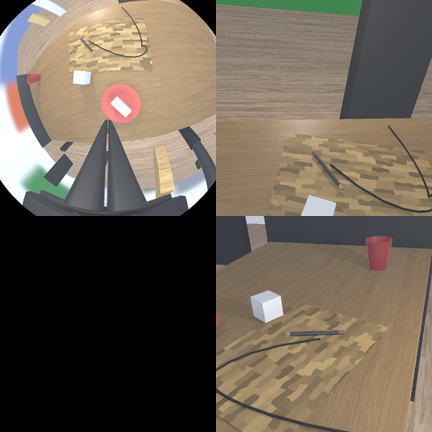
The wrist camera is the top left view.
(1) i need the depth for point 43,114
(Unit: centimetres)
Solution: 51.5 cm
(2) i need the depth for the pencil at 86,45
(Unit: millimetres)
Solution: 256 mm
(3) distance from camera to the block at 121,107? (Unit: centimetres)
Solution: 28.3 cm
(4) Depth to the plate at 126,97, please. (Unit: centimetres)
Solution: 29.7 cm
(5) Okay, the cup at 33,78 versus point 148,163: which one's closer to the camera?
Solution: the cup at 33,78
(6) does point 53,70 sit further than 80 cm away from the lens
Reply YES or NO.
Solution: NO
